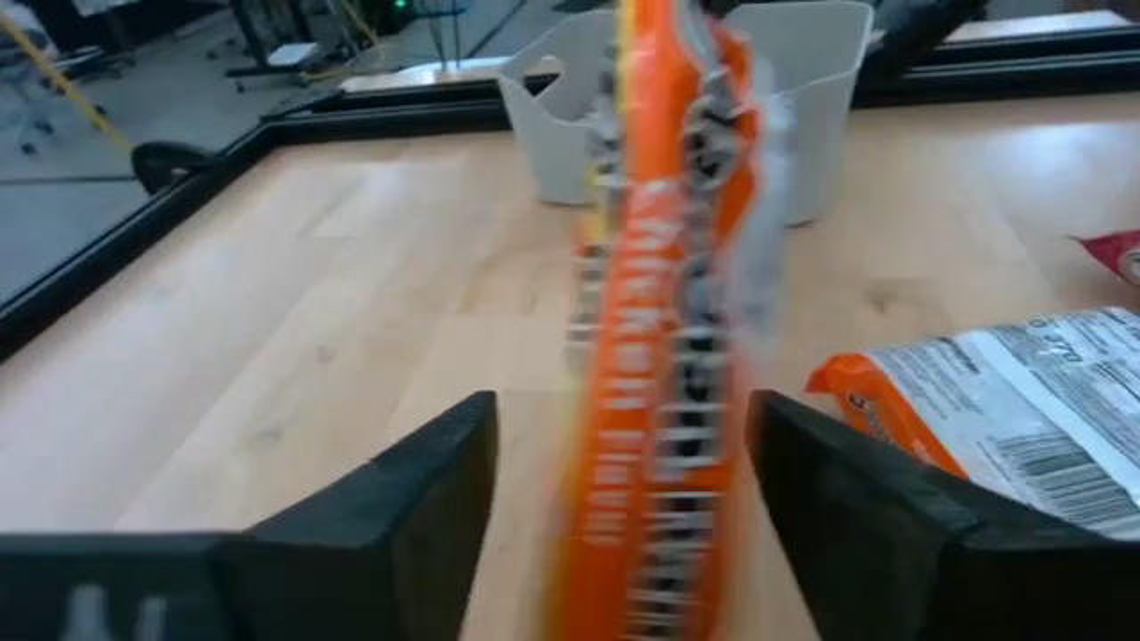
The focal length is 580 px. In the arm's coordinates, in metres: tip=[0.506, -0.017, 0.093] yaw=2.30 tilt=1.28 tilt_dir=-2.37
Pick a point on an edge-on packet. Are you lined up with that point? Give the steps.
Edge-on packet: pixel (668, 321)
Going straight down, the gripper lands at: (627, 427)
Gap right in the image: about 0.007 m
Gap up in the image: about -0.007 m (measured parallel to the ground, though from here the point appears above the landing spot)
Image right, in the arm's axes = (cos(yaw), sin(yaw)) = (cos(2.30), sin(2.30)) = (-0.666, 0.746)
Image up, in the arm's axes = (-sin(yaw), cos(yaw)) = (-0.746, -0.666)
Move = gap right * image right + gap up * image up = 0.007 * (-0.666, 0.746) + (-0.007) * (-0.746, -0.666) = (0.001, 0.010) m
New position = tip + move = (0.506, -0.017) + (0.001, 0.010) = (0.507, -0.007) m
Length of the move = sqrt(0.001^2 + 0.010^2) = 0.010 m
Lined up (within 0.02 m)? 0.010 < 0.02, so yes
